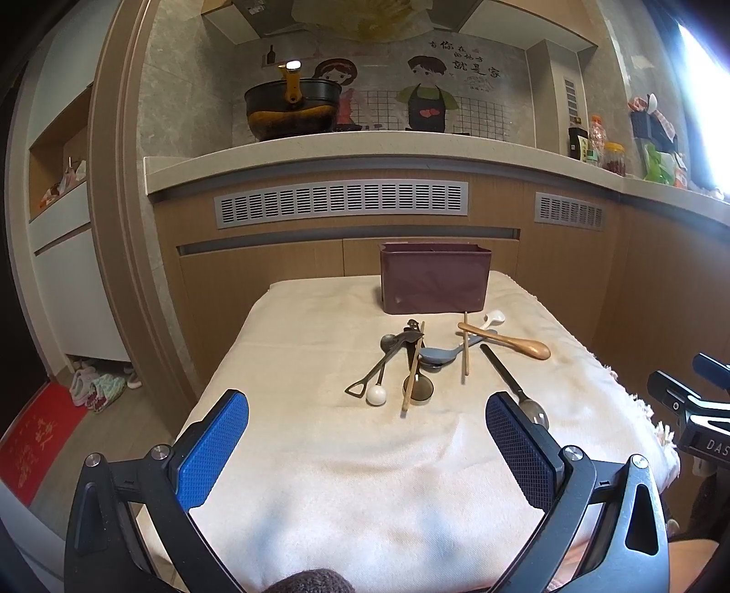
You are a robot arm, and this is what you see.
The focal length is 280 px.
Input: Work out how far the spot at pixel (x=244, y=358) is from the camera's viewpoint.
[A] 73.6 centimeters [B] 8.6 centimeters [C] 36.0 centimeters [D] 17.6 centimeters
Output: [C]
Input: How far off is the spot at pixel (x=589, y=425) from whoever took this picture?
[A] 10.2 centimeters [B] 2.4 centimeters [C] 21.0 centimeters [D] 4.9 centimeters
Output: [C]
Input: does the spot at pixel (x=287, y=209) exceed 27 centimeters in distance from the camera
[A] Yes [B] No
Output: [A]
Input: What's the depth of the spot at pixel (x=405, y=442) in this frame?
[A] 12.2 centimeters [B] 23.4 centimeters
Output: [B]
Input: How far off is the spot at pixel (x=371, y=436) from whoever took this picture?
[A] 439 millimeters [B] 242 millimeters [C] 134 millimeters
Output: [B]
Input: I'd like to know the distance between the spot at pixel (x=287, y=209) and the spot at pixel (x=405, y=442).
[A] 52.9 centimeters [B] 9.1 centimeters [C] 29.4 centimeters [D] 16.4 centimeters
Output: [A]
